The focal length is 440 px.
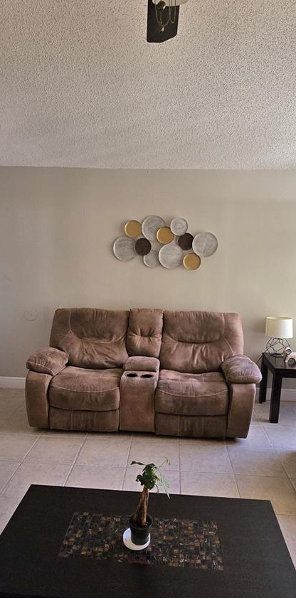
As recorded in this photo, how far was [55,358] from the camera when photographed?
13.5 feet

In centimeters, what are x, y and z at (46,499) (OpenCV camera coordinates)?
(-49, 97, 210)

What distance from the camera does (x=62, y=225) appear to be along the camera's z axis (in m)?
4.73

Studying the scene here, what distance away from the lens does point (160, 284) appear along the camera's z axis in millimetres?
4731

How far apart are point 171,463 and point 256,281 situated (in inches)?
85.7

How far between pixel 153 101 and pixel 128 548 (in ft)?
9.77

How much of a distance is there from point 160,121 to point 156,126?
99 millimetres

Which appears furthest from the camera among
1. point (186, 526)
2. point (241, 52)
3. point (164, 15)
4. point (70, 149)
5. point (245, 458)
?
point (70, 149)

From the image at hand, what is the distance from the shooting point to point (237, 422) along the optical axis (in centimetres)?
371

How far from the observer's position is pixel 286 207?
4582 mm

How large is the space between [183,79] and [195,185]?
1554 mm

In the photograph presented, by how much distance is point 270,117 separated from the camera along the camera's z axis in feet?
11.6

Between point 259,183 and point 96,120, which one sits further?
point 259,183

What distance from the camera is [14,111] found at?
11.6 feet

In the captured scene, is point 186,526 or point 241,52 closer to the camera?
point 186,526

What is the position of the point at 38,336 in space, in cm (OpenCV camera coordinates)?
(-120, 42, 487)

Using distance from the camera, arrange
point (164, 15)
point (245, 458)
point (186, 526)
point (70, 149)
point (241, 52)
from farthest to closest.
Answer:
point (70, 149) → point (245, 458) → point (241, 52) → point (186, 526) → point (164, 15)

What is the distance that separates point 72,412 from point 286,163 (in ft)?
10.2

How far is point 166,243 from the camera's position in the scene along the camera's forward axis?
465 cm

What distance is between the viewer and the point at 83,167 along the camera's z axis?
15.1 ft

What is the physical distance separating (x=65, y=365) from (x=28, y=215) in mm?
1670

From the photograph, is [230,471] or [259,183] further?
[259,183]

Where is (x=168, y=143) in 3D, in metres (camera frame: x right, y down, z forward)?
(0.18, -1.40, 4.08)
